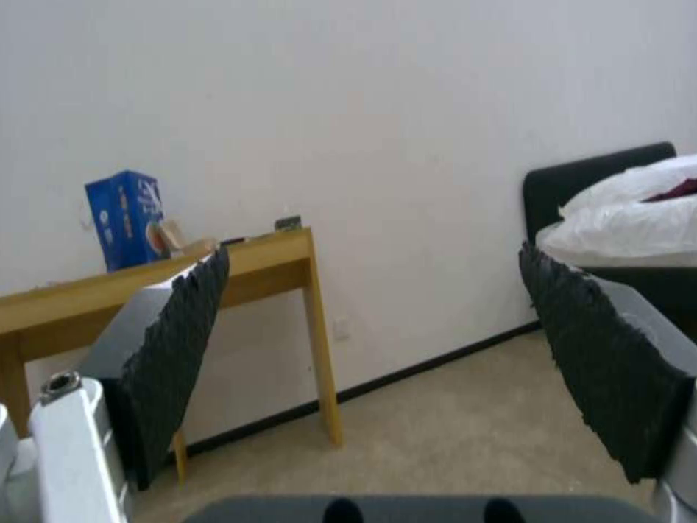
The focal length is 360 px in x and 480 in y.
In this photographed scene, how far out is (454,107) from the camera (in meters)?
2.150

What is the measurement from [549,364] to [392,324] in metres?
0.818

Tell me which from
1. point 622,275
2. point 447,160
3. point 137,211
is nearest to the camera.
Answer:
point 137,211

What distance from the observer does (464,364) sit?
6.849ft

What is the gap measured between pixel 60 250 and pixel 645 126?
141.49 inches

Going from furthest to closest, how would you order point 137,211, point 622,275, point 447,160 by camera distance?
point 447,160 > point 622,275 > point 137,211

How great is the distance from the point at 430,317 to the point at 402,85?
3.362 feet

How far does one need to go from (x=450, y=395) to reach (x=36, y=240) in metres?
2.032

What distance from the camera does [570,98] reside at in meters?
2.354

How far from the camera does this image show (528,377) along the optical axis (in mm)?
1741

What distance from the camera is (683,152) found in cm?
259.9

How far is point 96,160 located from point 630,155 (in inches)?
127.25

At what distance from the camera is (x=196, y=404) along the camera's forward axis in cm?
178.2

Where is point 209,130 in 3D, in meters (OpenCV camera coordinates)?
(-0.706, -0.500, 1.818)

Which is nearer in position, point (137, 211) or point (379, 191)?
point (137, 211)

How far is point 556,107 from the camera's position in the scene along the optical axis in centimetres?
232.8

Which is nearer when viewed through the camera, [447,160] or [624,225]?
[624,225]

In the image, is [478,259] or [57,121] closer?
[57,121]

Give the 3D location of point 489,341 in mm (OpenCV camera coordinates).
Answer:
(872, 372, 2223)

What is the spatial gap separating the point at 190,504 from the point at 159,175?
1.141 meters

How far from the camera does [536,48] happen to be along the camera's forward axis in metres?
2.277

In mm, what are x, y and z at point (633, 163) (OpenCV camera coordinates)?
(1958, -506, 2458)

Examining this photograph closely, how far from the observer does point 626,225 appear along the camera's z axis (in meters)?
1.707
